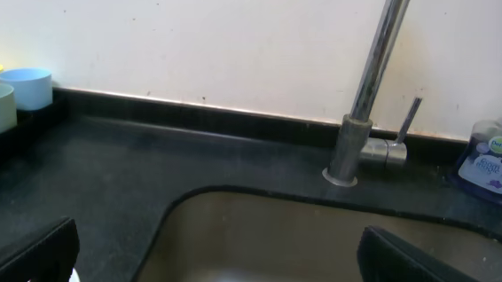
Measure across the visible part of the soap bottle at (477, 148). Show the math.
True size ~ 10.4 cm
Endpoints: (477, 122), (477, 195)
Size in pixels = 195 - 122 = 73 px
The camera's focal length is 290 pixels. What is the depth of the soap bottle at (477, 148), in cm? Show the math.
Depth = focal length * true size / size in pixels = 290 * 10.4 / 73 = 41.3 cm
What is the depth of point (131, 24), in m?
0.462
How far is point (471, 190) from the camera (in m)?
0.412
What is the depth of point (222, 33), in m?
0.448
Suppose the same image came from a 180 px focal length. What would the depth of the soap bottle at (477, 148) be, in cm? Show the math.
Depth = focal length * true size / size in pixels = 180 * 10.4 / 73 = 25.6 cm
